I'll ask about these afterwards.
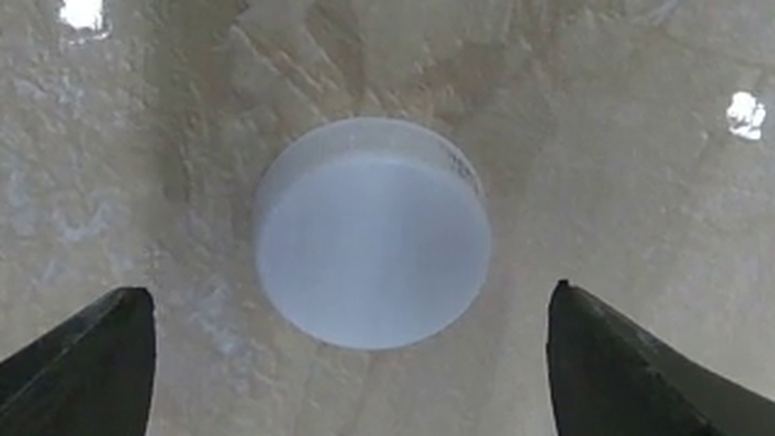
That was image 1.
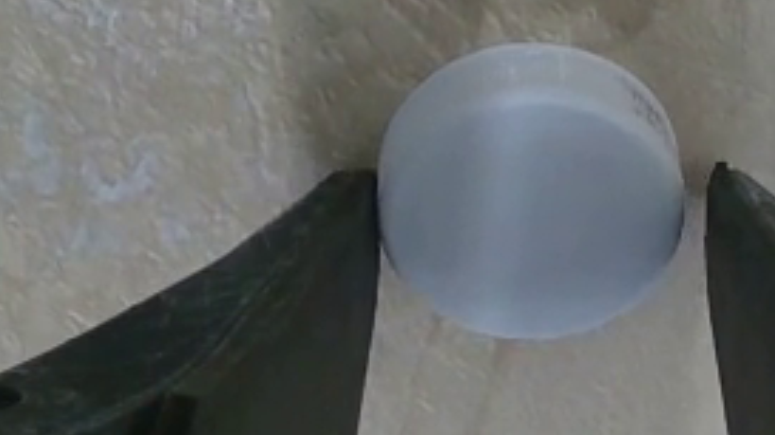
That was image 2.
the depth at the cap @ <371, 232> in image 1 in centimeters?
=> around 16 cm
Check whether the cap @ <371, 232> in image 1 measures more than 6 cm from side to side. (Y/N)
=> N
